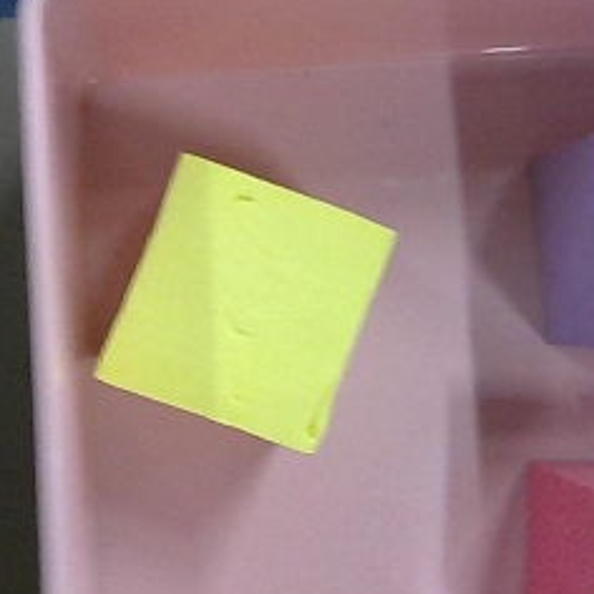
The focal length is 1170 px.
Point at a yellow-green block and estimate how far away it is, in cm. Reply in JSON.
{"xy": [255, 280], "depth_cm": 30.3}
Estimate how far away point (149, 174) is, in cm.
36.3
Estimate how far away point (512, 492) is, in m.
0.367
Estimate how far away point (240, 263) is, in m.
0.303
